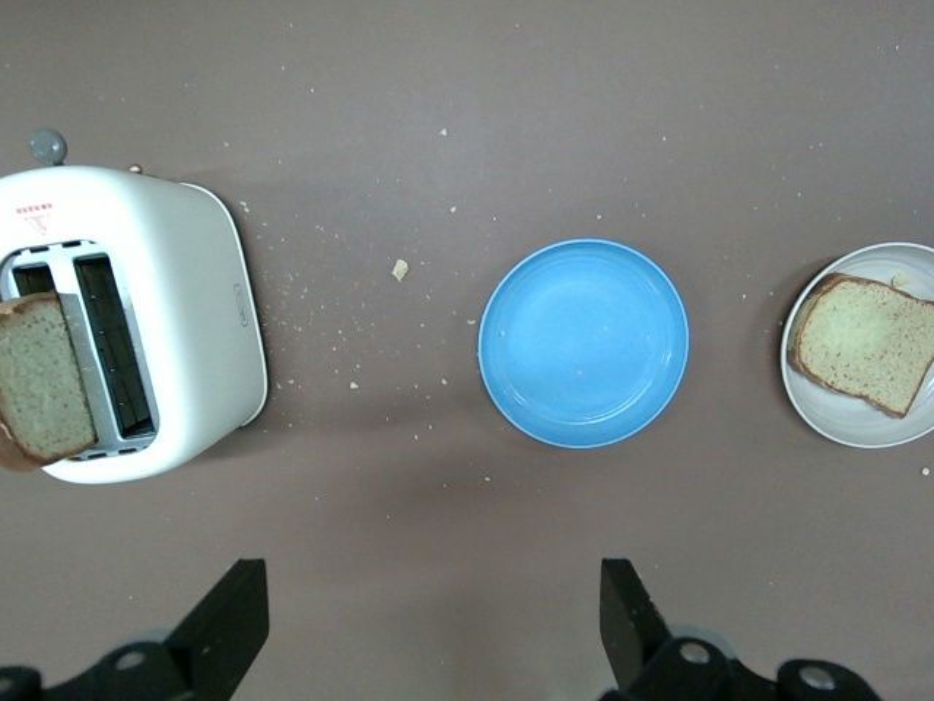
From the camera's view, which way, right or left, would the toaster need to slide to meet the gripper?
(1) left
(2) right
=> 2
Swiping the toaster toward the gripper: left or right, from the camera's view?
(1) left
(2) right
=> 2
